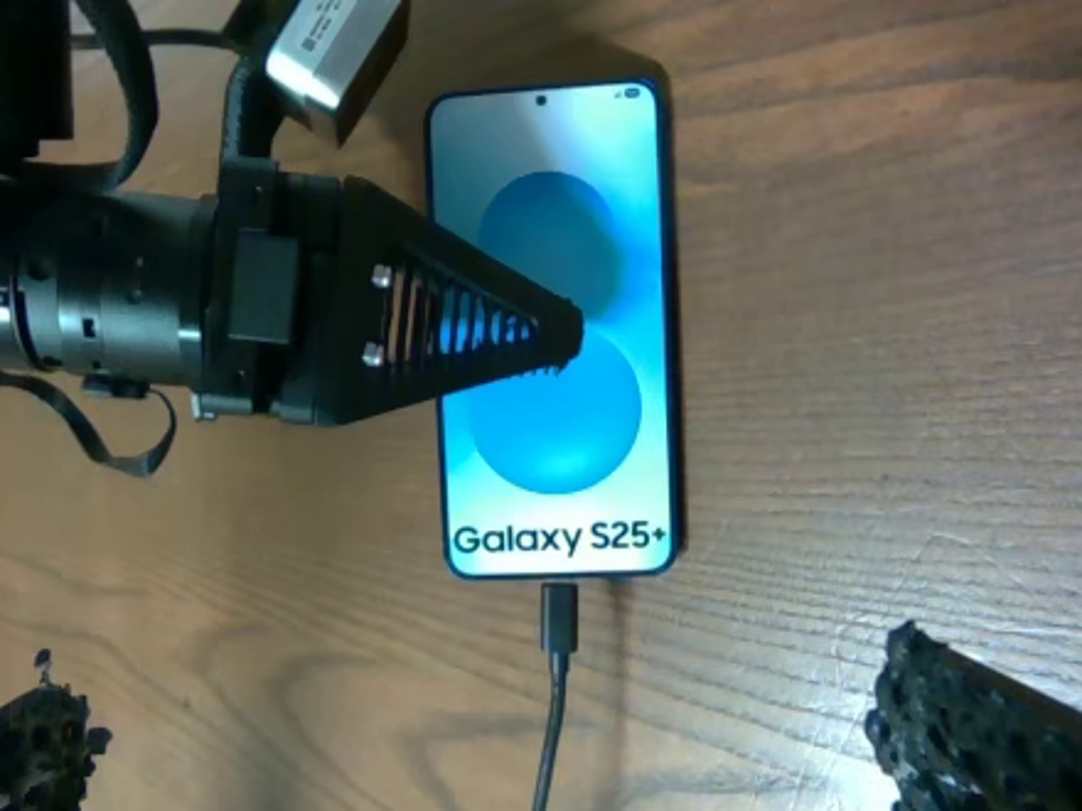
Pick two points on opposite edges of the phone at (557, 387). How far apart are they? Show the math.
True span ~ 16.1 cm
Endpoints: (545, 87), (566, 573)
Span in the image = sqrt((566 - 545)**2 + (573 - 87)**2) = 486 px
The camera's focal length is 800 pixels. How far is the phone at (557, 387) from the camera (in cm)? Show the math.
Depth = focal length * true span / span in the image = 800 * 16.1 / 486 = 26.5 cm
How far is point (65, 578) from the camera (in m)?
0.670
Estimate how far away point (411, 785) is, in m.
0.366
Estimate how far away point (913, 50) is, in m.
0.201
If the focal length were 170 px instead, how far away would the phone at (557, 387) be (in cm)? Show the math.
Depth = focal length * true span / span in the image = 170 * 16.1 / 486 = 5.6 cm
